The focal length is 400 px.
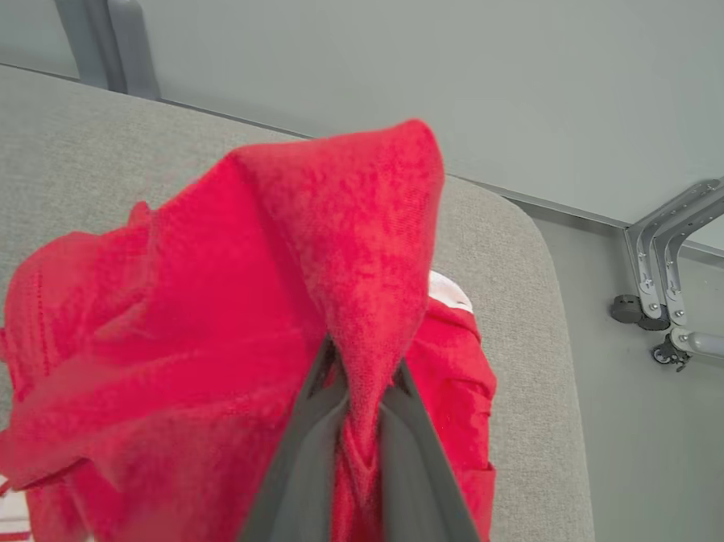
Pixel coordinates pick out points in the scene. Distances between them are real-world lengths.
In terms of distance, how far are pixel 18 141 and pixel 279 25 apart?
0.388 m

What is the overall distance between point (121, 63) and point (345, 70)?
1.094 ft

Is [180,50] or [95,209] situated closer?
[95,209]

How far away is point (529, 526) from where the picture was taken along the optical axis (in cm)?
24.4

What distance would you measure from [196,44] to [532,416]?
606 millimetres

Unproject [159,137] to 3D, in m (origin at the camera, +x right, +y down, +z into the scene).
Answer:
(-0.146, -0.096, 0.281)

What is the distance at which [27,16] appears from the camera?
48.1 cm

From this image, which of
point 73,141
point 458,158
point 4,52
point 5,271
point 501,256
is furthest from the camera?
point 458,158

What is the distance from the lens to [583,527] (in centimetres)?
25.4

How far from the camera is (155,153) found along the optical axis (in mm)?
272

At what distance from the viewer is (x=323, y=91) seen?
2.046 feet

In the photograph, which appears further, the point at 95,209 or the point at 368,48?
the point at 368,48

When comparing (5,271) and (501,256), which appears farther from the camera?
(501,256)

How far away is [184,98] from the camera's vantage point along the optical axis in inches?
24.61

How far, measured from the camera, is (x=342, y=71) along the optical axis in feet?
1.946

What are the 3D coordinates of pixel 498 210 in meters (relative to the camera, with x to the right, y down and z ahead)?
(0.116, -0.052, 0.341)

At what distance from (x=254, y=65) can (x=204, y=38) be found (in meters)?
0.075

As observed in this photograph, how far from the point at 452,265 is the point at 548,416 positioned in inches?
4.82

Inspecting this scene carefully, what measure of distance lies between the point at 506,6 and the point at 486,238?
0.367 m

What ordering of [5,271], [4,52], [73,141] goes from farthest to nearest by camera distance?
1. [4,52]
2. [73,141]
3. [5,271]

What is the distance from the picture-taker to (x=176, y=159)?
0.902ft

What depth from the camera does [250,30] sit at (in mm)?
526

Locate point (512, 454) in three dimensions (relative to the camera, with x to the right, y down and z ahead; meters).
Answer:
(0.096, 0.118, 0.257)
